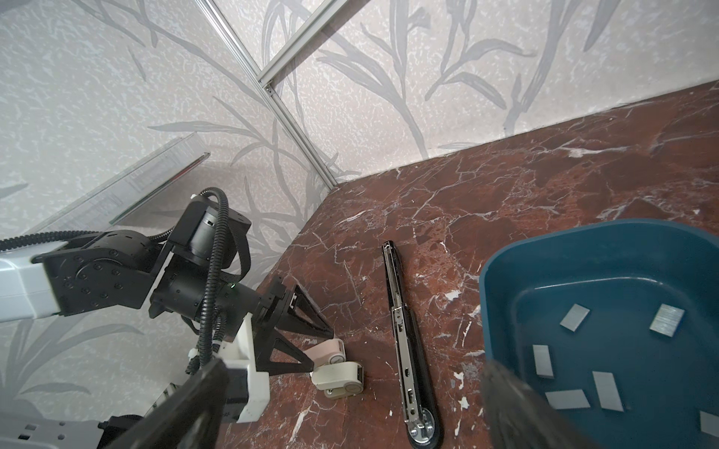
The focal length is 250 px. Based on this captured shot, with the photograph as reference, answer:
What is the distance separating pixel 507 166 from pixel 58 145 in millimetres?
889

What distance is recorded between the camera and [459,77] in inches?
21.27

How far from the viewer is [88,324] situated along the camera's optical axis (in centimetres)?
53.8

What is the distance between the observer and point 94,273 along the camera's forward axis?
0.232 meters

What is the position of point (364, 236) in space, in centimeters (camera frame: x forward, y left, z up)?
(58.7, -3.2, -2.2)

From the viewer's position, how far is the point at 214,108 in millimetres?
723

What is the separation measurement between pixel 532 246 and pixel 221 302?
344mm

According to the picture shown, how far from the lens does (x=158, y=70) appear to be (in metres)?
0.638

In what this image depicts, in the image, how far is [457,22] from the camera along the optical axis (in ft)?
1.580

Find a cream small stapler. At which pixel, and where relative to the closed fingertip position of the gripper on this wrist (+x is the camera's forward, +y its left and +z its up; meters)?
(338, 379), offset (0.227, 0.014, -0.132)

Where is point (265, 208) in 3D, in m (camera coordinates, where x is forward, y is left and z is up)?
(0.816, 0.273, 0.054)

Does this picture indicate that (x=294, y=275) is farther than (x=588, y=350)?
Yes

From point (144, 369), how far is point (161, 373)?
0.037m

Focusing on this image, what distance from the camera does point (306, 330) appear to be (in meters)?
0.304

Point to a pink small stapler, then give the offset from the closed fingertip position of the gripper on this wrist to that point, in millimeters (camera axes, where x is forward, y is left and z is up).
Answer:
(325, 348), offset (277, 36, -118)

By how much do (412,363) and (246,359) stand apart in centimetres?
17.8

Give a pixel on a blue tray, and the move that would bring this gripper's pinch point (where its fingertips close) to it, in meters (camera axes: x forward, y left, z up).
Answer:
(502, 268), offset (0.185, -0.169, 0.007)

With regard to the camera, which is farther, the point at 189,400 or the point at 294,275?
the point at 294,275

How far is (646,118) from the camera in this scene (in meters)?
0.370

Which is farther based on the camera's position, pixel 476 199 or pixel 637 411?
pixel 476 199
